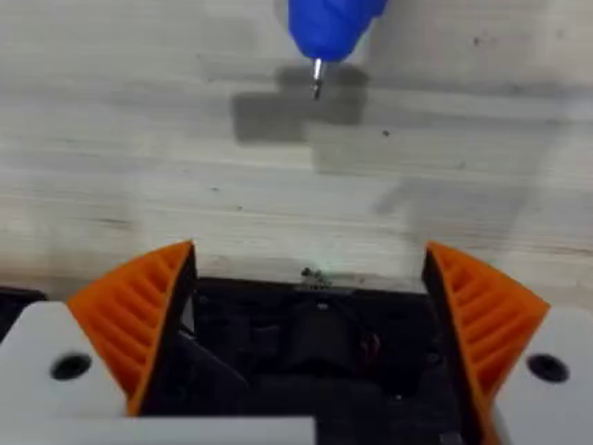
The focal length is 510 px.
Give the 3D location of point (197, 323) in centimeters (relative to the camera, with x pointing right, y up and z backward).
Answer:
(-7.5, -7.7, -38.4)

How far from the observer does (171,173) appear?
13.51 inches

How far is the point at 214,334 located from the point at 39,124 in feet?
0.627

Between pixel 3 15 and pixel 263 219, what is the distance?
20.0 centimetres

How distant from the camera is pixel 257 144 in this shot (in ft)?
1.076

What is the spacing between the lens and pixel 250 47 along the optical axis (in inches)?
11.56

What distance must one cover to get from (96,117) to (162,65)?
59mm

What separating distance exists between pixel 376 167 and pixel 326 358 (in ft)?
0.421

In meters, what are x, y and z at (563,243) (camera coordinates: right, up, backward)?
(0.191, -0.015, -0.363)

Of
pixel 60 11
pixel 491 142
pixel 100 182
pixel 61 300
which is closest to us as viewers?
pixel 60 11

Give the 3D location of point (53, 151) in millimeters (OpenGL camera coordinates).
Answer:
(-163, 48, -338)

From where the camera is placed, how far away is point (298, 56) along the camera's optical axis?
0.295m

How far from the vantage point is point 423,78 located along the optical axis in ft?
0.982

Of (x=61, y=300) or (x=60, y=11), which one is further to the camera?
(x=61, y=300)

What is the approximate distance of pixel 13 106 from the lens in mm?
321

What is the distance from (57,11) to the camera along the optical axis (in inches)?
11.31

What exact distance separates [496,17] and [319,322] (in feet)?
0.714

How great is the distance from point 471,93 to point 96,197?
0.851ft

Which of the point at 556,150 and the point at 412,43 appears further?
the point at 556,150

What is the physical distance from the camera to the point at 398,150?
327mm

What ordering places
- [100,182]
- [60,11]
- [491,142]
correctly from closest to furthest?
[60,11], [491,142], [100,182]

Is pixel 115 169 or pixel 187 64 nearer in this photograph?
pixel 187 64

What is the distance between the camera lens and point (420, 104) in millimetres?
309
